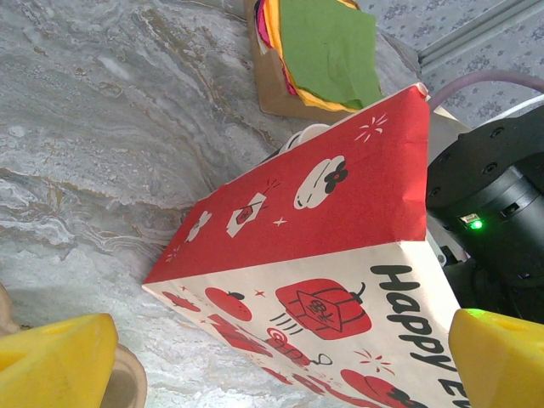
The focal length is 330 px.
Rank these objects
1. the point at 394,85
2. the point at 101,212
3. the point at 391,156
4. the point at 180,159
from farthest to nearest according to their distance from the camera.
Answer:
1. the point at 394,85
2. the point at 180,159
3. the point at 101,212
4. the point at 391,156

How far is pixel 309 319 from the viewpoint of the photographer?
180mm

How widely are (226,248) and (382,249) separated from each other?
121 mm

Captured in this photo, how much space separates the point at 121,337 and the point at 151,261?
73mm

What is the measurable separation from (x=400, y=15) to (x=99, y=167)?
2.295 ft

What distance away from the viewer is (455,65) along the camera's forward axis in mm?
813

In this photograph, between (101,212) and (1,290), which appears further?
(101,212)

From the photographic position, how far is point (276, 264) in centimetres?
15.7

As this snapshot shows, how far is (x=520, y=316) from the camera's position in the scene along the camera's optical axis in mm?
168

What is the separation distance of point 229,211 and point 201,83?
227 mm

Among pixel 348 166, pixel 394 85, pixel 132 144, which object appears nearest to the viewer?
pixel 348 166

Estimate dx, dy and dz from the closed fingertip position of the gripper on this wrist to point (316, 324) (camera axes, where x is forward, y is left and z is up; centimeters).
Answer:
(8.7, -2.1, -3.0)

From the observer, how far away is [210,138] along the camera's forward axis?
0.40m

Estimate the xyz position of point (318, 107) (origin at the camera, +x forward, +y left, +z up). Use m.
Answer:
(0.457, -0.058, 0.133)

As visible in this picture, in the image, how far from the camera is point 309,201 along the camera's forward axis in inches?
6.49

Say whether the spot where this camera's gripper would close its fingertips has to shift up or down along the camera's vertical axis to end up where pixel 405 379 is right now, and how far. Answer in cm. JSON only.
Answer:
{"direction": "down", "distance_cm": 5.8}

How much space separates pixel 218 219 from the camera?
0.837 ft

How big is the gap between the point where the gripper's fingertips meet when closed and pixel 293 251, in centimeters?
6.0

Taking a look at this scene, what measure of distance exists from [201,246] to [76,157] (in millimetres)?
161

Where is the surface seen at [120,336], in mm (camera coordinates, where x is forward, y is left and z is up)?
(298, 140, -119)

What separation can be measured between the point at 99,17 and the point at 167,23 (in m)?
0.08

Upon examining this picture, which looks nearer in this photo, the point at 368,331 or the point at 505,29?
the point at 368,331

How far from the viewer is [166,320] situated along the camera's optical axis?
0.33m

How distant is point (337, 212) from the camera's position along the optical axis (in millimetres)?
141

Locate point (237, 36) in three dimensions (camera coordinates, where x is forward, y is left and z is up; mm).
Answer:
(460, 54, 232)

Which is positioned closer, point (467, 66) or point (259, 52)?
point (259, 52)

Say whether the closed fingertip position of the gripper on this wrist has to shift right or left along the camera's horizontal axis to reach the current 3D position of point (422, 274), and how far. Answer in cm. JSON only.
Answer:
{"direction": "right", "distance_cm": 4.7}
